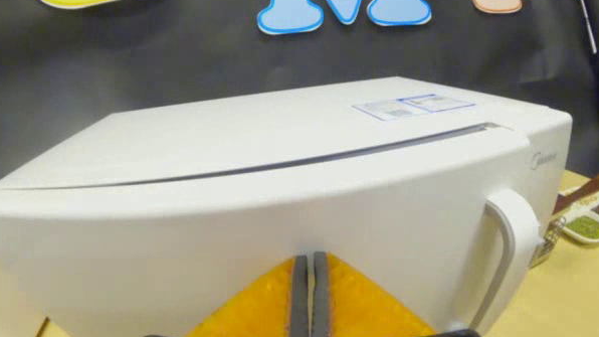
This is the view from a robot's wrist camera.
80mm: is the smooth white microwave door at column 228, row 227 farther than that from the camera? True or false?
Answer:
true
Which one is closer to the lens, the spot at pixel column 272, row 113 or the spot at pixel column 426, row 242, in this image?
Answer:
the spot at pixel column 426, row 242
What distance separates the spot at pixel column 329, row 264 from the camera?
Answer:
139mm
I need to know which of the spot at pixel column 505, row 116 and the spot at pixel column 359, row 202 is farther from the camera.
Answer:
the spot at pixel column 505, row 116
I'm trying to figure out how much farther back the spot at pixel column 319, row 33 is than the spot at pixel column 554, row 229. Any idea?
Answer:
169mm
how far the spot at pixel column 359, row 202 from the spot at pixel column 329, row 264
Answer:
34mm
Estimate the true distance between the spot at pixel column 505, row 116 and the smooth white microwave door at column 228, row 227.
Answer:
199mm
